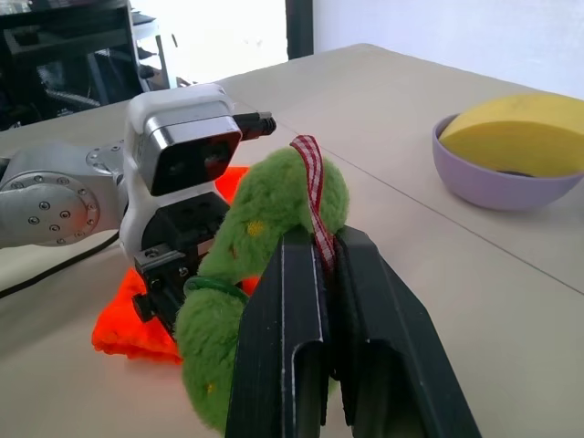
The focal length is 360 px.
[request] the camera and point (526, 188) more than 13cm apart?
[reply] Yes
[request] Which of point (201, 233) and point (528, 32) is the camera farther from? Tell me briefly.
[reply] Point (528, 32) is the farther one.
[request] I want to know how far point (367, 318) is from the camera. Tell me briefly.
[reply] That's 6.2cm.
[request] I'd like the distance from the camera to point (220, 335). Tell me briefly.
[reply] Point (220, 335) sits about 9.8cm away.
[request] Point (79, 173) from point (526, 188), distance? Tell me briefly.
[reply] It's about 33.4cm.
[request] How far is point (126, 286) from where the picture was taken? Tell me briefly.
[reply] I'd say 24.3cm.
